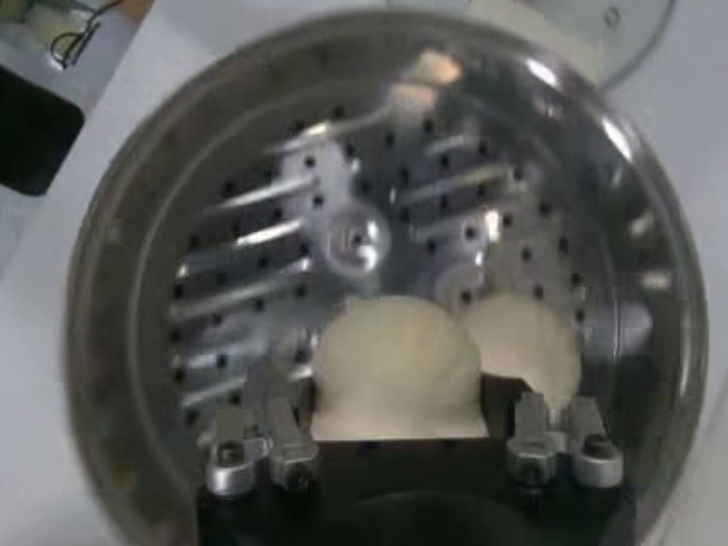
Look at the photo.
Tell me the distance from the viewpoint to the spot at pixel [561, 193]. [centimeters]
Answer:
31 cm
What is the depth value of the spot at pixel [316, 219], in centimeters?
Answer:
33 cm
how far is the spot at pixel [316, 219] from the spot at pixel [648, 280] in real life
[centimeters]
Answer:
18 cm
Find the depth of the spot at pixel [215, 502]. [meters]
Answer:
0.14 m
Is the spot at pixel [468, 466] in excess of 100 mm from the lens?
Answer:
yes
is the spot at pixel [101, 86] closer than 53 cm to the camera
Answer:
no
